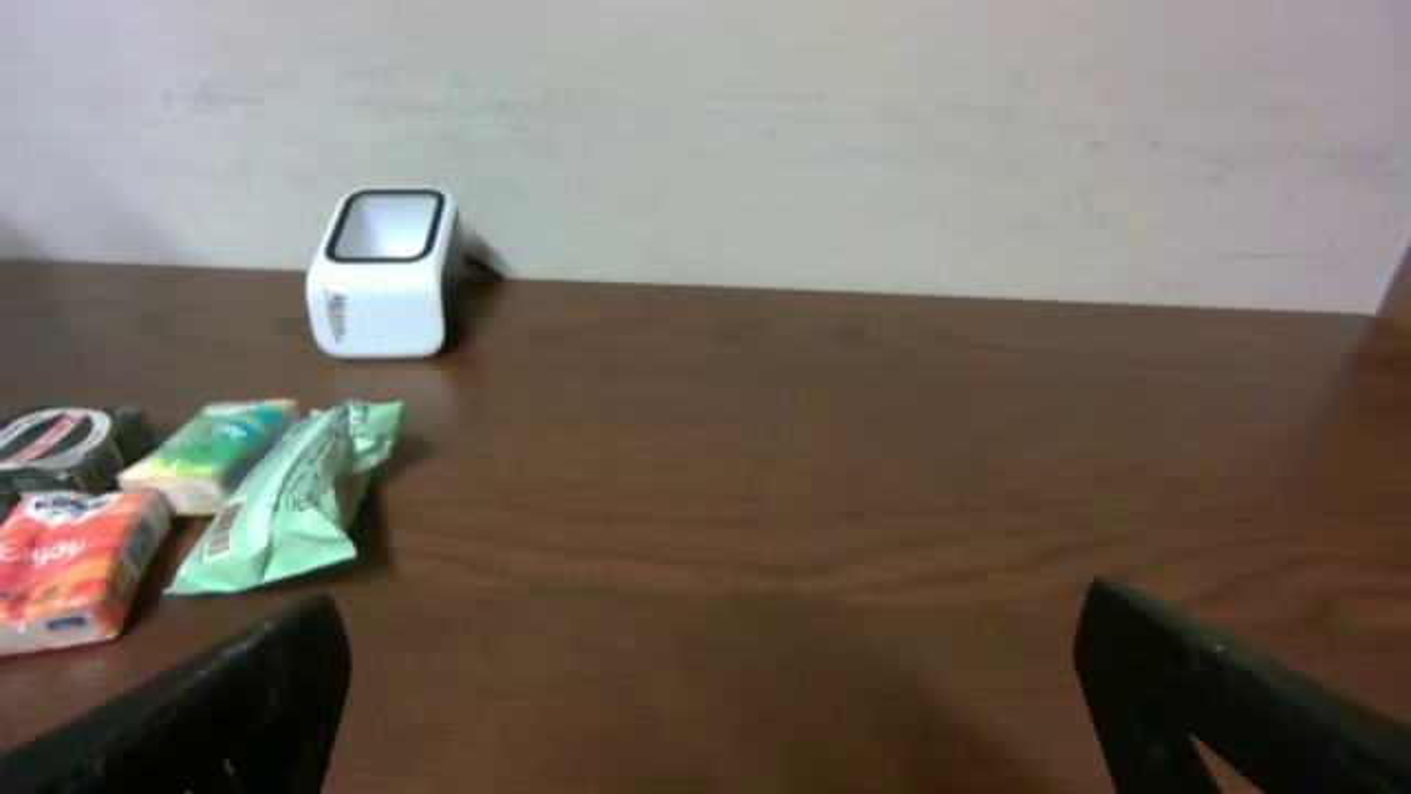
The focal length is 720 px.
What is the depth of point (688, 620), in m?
0.30
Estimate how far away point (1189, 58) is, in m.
0.51
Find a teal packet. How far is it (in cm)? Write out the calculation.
Pixel: (276, 532)
Endpoints: (244, 590), (383, 404)
Span in pixels = √((383 − 244)² + (590 − 404)²) = 232 px
Physical span ≈ 10.5 cm
Depth = focal length × physical span / span in pixels = 720 × 10.5 / 232 = 32.6 cm
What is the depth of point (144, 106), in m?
0.56
